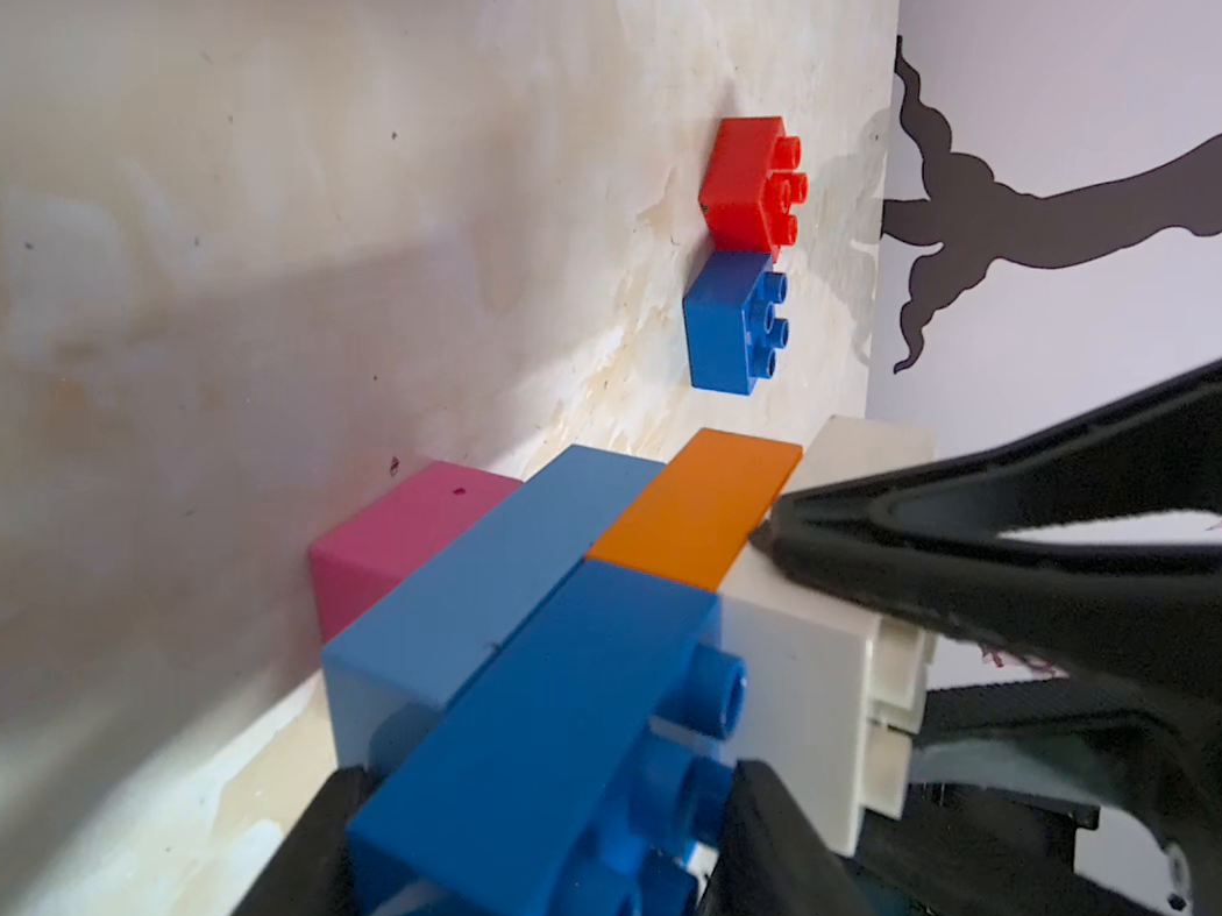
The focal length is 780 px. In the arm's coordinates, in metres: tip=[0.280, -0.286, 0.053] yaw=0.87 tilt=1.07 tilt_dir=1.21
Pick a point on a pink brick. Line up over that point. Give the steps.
Pink brick: pixel (399, 524)
Where the gripper would land: (296, 711)
Offset right in the picture ≈ 0.015 m
Offset up in the picture ≈ 0.024 m
Picture right, in the arm's axes = (cos(yaw), sin(yaw)) = (cos(0.87), sin(0.87)) = (0.645, 0.764)
Picture up, in the arm's axes = (-sin(yaw), cos(yaw)) = (-0.764, 0.645)
Move = offset right * picture right + offset up * picture up = 0.015 * (0.645, 0.764) + 0.024 * (-0.764, 0.645) = (-0.009, 0.027) m
Goal = tip + move = (0.280, -0.286) + (-0.009, 0.027) = (0.271, -0.259) m
Length of the move = sqrt((-0.009)^2 + 0.027^2) = 0.028 m
Lined up before moving (within 0.02 m)? 0.028 >= 0.02, so no
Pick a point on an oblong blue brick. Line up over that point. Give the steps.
Oblong blue brick: pixel (537, 730)
Where the gripper would land: (296, 711)
Offset right in the picture ≈ -0.010 m, after correcting for the viewing angle (in raw pixels, the point is right of the landing spot)
Offset up in the picture ≈ 0.018 m, after correcting for the viewing angle (in raw pixels, the point is below the landing spot)
Picture right, in the arm's axes = (cos(yaw), sin(yaw)) = (cos(0.87), sin(0.87)) = (0.645, 0.764)
Picture up, in the arm's axes = (-sin(yaw), cos(yaw)) = (-0.764, 0.645)
Move = offset right * picture right + offset up * picture up = -0.010 * (0.645, 0.764) + 0.018 * (-0.764, 0.645) = (-0.020, 0.004) m
Goal = tip + move = (0.280, -0.286) + (-0.020, 0.004) = (0.260, -0.282) m
Length of the move = sqrt((-0.020)^2 + 0.004^2) = 0.02040 m
Lined up before moving (within 0.02 m)? 0.02040 >= 0.02, so no
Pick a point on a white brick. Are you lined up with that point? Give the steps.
White brick: pixel (805, 668)
Where the gripper would land: (296, 711)
Offset right in the picture ≈ 0.023 m
Offset up in the picture ≈ 0.015 m
Picture right, in the arm's axes = (cos(yaw), sin(yaw)) = (cos(0.87), sin(0.87)) = (0.645, 0.764)
Picture up, in the arm's axes = (-sin(yaw), cos(yaw)) = (-0.764, 0.645)
Move = offset right * picture right + offset up * picture up = 0.023 * (0.645, 0.764) + 0.015 * (-0.764, 0.645) = (0.003, 0.027) m
Goal = tip + move = (0.280, -0.286) + (0.003, 0.027) = (0.283, -0.259) m
Length of the move = sqrt(0.003^2 + 0.027^2) = 0.027 m
Lined up (within 0.02 m)? 0.027 >= 0.02, so no
